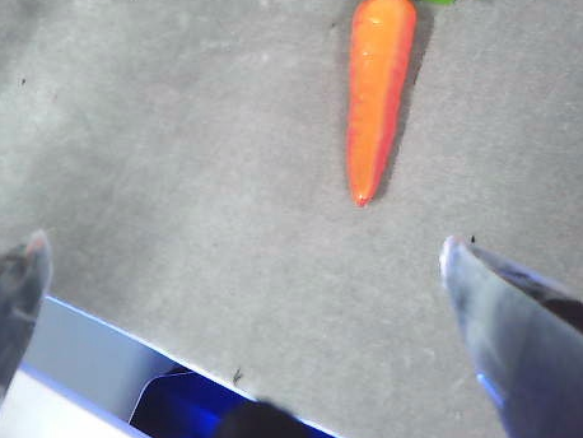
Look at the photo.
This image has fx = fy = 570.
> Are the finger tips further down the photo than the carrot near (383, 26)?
Yes
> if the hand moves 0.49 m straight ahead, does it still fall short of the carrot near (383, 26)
No
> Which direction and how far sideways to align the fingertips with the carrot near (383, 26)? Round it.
Right: 0.09 m
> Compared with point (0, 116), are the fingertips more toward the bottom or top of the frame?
Bottom
